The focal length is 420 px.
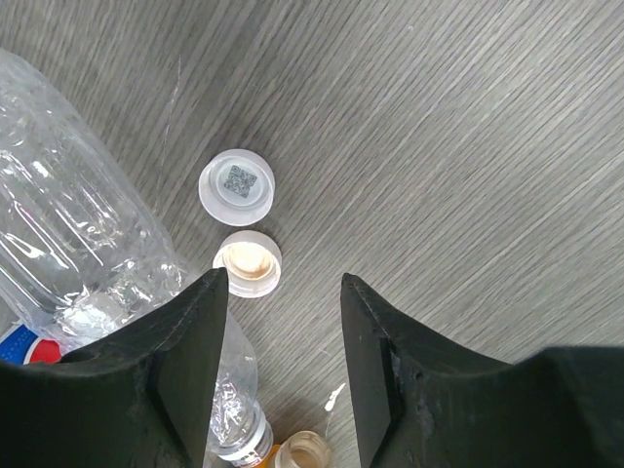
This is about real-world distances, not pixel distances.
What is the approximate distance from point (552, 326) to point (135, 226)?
0.648 feet

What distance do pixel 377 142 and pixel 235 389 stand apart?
0.418ft

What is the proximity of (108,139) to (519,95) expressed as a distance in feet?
0.534

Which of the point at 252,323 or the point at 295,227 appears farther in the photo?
the point at 252,323

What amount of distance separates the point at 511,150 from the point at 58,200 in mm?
166

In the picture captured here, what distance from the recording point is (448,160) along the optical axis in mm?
171

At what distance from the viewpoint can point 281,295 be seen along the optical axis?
8.23 inches

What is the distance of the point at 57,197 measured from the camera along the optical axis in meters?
0.135

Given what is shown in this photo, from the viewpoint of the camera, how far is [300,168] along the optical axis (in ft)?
0.575

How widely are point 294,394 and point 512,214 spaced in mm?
152

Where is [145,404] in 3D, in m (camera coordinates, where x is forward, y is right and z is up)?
(0.065, -0.026, -0.027)

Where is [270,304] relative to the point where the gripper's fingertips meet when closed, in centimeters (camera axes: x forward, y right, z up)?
(6.3, -1.0, -1.8)

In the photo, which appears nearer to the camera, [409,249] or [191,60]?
[191,60]

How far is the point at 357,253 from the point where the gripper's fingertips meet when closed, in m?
0.056

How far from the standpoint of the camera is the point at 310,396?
244mm

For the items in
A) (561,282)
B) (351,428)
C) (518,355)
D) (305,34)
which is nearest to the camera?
(305,34)

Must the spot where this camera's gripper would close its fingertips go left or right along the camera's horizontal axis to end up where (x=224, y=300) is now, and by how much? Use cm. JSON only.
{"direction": "left", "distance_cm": 1.9}

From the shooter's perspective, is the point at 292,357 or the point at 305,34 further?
the point at 292,357

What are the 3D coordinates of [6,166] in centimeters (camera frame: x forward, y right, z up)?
(12.2, -9.3, 2.1)

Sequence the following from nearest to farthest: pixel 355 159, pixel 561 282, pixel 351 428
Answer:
pixel 355 159 < pixel 561 282 < pixel 351 428

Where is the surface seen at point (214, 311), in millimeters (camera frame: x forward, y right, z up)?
(123, -29, -23)

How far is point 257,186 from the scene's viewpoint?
0.568ft

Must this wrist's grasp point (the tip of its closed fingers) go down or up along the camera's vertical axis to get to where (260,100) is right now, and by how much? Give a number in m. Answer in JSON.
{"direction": "up", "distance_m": 0.069}

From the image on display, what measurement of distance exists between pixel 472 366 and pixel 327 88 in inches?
4.69

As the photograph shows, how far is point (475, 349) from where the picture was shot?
8.64 inches

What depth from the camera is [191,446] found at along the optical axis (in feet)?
0.314

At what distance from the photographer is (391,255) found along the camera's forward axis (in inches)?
7.64
